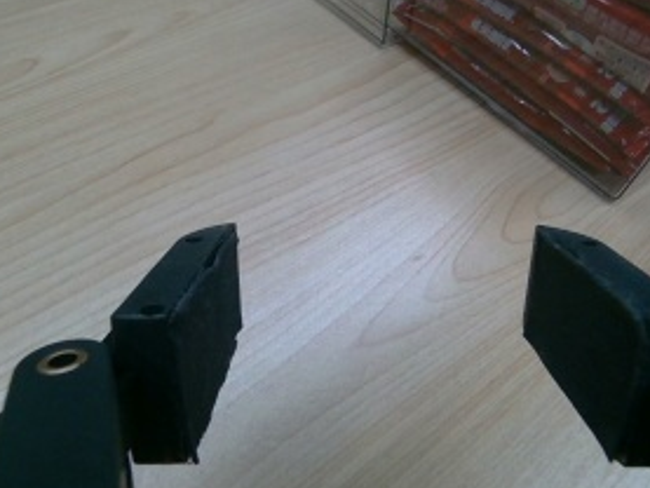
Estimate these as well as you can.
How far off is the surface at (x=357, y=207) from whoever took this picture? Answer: 208 mm
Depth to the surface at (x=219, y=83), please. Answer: 254 mm
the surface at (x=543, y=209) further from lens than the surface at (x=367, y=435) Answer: yes
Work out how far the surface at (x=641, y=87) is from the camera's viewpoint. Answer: 183 mm
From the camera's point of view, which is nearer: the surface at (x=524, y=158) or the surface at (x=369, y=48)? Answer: the surface at (x=524, y=158)
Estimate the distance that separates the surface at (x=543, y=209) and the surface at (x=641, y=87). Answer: 58 mm
